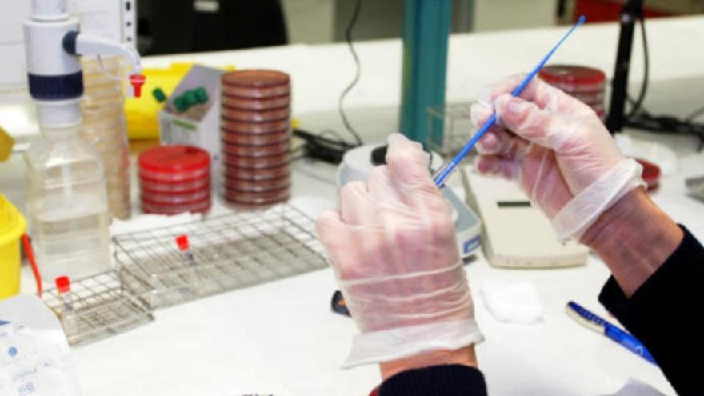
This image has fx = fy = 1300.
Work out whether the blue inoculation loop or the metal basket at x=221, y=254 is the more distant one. metal basket
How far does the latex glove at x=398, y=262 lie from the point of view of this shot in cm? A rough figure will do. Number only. 91
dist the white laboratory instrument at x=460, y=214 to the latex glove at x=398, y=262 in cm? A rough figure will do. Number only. 33
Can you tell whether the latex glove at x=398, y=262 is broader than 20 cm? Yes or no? No
